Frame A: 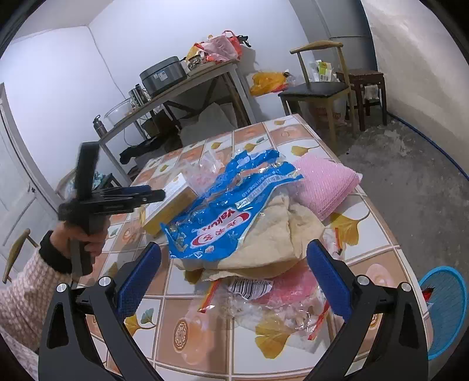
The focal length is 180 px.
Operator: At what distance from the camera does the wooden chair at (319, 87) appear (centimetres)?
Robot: 89.4 centimeters
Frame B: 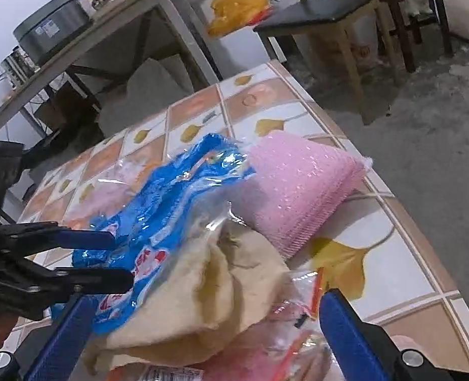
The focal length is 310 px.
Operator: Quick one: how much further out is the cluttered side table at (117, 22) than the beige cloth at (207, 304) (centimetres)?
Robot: 66.7 centimeters
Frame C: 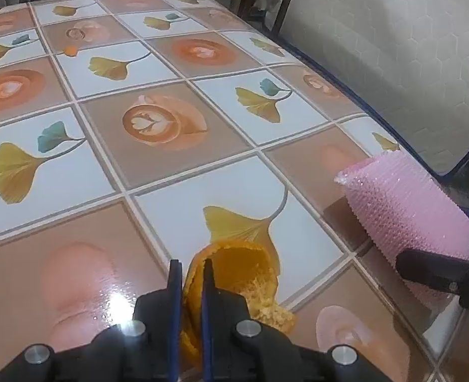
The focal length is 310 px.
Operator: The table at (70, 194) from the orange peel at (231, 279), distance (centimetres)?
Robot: 9.6 centimeters
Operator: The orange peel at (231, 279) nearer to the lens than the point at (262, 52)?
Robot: yes
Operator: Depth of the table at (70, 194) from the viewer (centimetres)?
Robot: 15.0 centimeters
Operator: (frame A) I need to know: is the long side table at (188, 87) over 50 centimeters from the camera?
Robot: yes
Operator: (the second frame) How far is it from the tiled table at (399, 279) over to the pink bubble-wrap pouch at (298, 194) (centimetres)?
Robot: 8.4 centimeters
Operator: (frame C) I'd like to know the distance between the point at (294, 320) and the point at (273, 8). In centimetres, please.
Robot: 156.9 centimeters
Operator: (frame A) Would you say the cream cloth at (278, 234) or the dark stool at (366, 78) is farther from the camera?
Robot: the dark stool
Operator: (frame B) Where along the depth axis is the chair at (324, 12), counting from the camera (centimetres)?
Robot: 88.8 centimeters
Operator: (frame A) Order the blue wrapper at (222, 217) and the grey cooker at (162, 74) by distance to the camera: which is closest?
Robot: the blue wrapper
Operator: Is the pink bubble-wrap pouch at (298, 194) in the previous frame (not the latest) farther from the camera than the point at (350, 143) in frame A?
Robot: no
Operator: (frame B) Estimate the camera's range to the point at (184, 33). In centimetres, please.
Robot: 86.6 centimeters
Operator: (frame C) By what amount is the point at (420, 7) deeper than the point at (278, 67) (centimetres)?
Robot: 73.6 centimeters
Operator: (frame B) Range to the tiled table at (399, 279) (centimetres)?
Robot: 15.8 centimeters
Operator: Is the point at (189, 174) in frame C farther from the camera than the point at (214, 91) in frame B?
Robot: no
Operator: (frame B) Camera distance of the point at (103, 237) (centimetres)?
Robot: 22.5 centimeters
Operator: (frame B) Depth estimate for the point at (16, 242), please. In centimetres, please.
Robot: 19.5 centimeters
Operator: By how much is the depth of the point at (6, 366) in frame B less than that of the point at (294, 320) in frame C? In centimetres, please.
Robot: 7.6 centimeters
